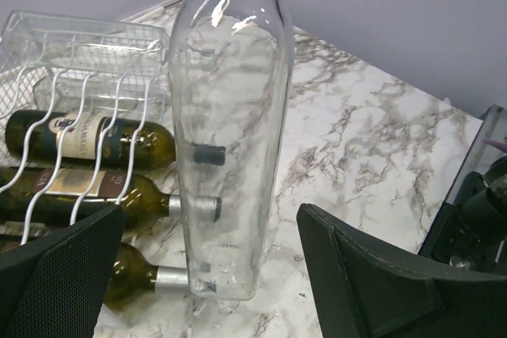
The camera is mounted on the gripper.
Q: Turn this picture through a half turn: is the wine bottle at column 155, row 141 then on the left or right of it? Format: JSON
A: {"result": "right"}
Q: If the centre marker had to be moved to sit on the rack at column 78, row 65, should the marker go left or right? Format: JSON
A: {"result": "left"}
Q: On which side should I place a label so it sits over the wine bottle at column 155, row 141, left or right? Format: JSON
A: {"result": "left"}
